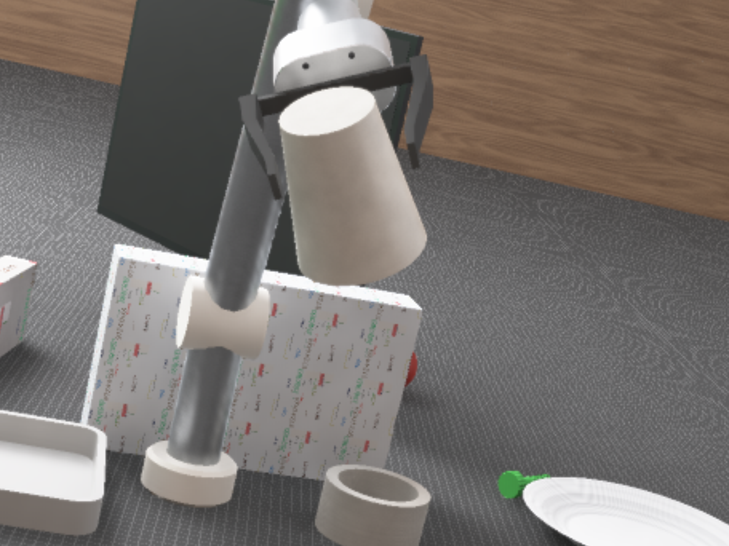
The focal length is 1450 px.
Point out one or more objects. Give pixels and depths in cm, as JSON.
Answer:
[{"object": "plate", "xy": [643, 530], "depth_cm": 150.2}]

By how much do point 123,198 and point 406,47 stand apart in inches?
22.06

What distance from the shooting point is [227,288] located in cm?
124.8

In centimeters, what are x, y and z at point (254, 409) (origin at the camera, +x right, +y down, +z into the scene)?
(-10.6, 13.3, 139.8)

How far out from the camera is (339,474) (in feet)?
4.342

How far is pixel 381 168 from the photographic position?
91.0cm

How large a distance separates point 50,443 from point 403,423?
0.498 metres

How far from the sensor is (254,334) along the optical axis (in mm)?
1265

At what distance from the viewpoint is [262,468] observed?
4.642 feet

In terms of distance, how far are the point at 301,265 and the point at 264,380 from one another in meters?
0.455

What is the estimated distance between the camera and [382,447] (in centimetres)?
143.9

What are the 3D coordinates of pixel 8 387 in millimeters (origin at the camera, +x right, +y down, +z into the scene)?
(-370, 119, 1493)

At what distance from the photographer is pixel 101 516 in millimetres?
1214

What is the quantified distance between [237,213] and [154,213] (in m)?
0.715

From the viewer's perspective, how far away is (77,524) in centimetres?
116.1
